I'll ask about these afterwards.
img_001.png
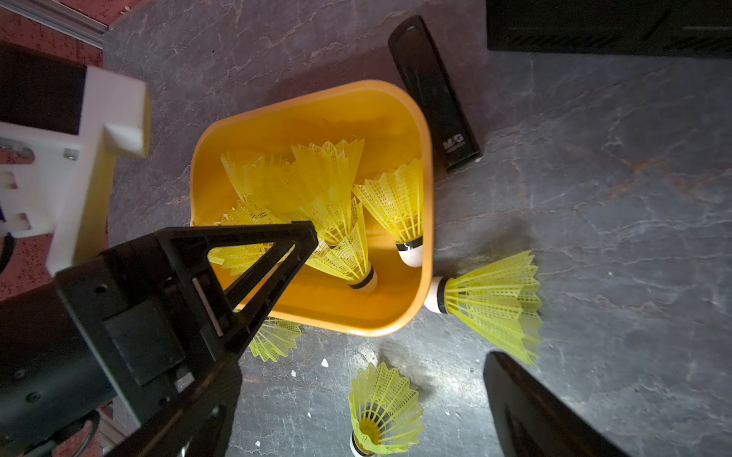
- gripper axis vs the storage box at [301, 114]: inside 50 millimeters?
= No
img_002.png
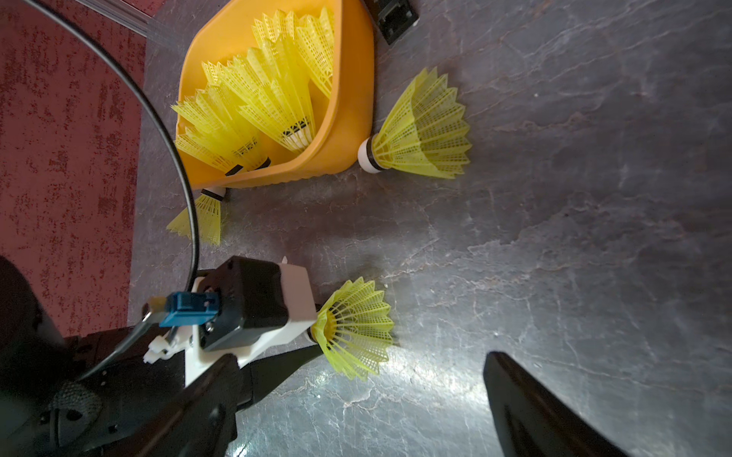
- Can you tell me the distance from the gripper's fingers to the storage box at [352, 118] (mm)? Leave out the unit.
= 151
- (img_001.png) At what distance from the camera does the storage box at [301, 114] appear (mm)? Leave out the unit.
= 214
